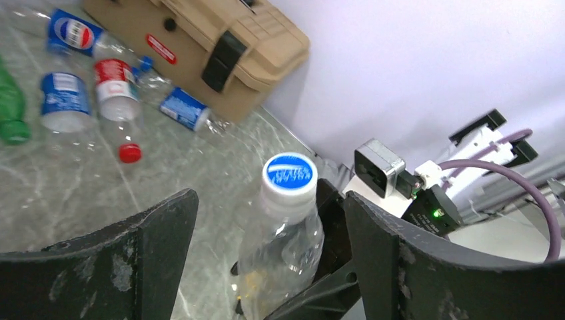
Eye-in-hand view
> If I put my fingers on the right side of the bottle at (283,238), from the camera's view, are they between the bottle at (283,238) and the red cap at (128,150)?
No.
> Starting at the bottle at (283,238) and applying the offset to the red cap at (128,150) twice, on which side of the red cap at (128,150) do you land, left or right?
Left.
